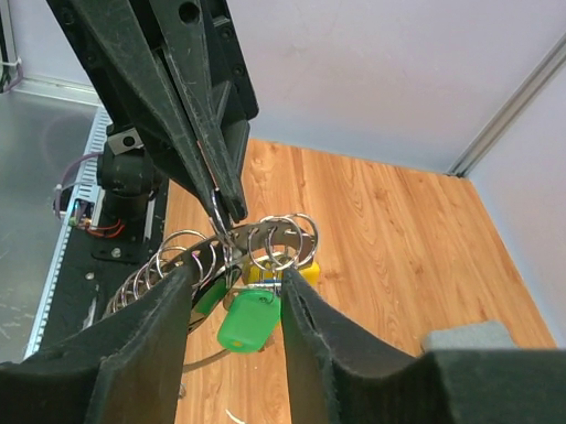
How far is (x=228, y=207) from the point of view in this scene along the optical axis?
15.6cm

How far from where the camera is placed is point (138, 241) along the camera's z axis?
634 mm

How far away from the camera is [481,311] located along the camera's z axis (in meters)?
0.785

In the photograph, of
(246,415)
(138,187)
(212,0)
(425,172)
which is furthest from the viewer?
(425,172)

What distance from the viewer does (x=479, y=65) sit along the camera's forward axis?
35.24 inches

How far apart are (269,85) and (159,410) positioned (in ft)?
2.762

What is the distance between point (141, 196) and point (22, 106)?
34.5 centimetres

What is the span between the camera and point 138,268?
0.611m

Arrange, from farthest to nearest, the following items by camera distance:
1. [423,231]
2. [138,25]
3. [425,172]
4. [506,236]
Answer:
[425,172], [506,236], [423,231], [138,25]

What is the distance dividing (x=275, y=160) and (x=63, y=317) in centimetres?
50.0

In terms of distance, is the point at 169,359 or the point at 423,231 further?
the point at 423,231

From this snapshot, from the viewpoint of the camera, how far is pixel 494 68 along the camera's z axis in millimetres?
906

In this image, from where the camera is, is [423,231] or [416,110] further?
[416,110]

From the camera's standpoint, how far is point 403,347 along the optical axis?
2.218 ft

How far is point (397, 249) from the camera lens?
82.0 cm

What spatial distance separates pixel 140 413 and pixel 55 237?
61.0 cm

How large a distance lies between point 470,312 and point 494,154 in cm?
42.1

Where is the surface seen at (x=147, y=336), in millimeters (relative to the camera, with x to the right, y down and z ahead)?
(-27, 25, 83)

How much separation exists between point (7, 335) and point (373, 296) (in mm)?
538

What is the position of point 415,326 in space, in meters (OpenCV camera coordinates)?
(0.216, 0.188, 0.713)

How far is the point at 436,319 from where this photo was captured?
0.736 metres

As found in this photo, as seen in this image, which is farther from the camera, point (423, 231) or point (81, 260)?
point (423, 231)

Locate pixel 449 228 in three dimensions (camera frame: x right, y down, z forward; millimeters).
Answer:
(344, 35, 912)
